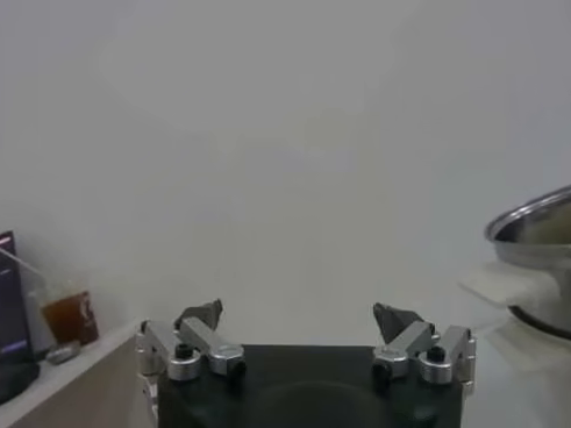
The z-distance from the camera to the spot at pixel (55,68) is 74.4 centimeters.
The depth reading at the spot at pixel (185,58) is 70.7 centimeters.
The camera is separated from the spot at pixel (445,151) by 64.6 centimeters.
